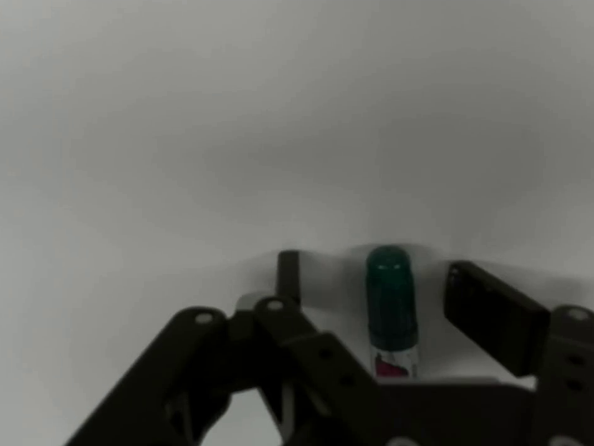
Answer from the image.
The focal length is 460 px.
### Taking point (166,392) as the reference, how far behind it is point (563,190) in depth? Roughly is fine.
around 6 cm

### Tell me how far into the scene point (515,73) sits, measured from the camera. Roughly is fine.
around 14 cm

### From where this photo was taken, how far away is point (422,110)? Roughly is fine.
around 15 cm

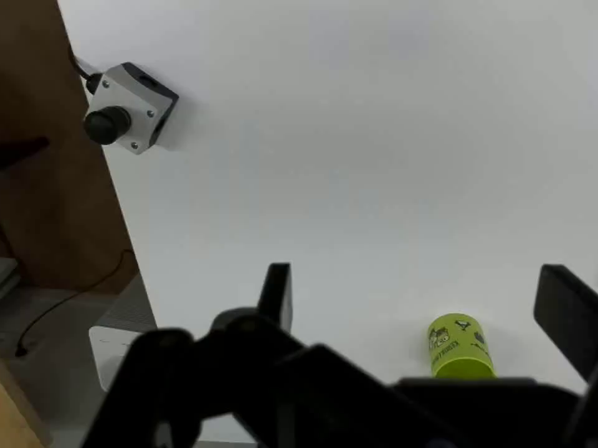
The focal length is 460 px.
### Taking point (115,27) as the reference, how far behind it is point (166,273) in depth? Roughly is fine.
around 17 cm

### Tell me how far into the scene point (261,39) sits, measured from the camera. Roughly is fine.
around 55 cm

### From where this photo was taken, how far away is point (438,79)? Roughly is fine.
around 53 cm

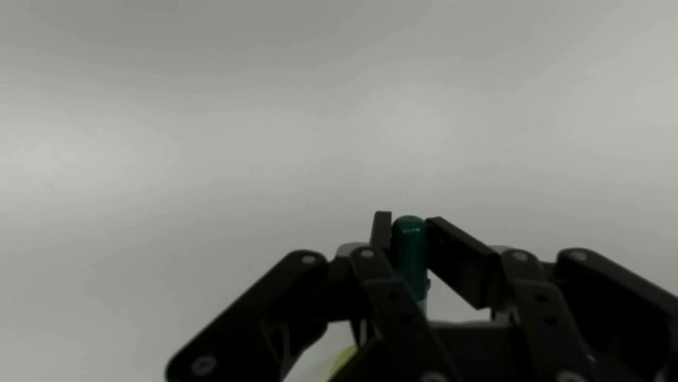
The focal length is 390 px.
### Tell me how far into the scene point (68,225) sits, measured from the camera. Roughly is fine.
around 32 cm

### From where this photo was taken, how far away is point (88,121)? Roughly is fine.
around 32 cm

